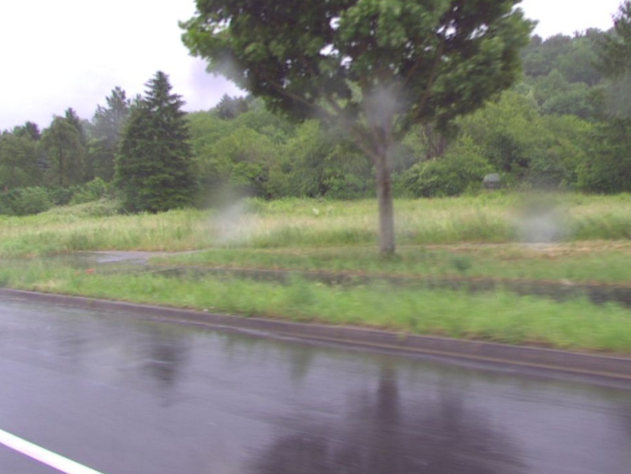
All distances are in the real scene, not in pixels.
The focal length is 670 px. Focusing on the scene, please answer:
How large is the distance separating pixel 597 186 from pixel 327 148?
2870 cm

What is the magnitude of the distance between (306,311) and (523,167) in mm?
67835

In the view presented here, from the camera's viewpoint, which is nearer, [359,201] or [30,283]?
[30,283]

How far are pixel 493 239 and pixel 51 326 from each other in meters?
13.9

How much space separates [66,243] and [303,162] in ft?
156

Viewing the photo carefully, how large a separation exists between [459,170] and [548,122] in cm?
1579

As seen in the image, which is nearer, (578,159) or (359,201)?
(578,159)

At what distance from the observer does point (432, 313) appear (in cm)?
793

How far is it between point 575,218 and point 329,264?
992 centimetres

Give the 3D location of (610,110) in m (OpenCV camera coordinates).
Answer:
(26.48, -10.99, 56.90)

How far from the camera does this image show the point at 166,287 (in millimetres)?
13568

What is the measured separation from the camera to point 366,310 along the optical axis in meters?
8.84

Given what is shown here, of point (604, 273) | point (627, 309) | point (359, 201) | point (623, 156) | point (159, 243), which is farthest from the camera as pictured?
point (359, 201)

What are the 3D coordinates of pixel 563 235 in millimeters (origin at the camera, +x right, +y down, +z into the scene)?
(8147, -42, 21070)

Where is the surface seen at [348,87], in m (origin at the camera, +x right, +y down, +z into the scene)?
(0.84, -3.62, 16.57)

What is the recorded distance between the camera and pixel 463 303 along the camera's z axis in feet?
27.2

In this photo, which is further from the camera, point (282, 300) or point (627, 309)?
point (282, 300)

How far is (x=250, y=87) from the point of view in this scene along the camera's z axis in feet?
57.2

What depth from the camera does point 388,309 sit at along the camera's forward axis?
8.55m

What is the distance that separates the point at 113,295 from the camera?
12621 mm

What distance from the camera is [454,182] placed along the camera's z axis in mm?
63388

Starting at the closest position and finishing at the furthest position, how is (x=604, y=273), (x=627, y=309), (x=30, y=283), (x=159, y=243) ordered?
(x=627, y=309)
(x=604, y=273)
(x=30, y=283)
(x=159, y=243)

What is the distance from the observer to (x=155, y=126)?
81829 millimetres
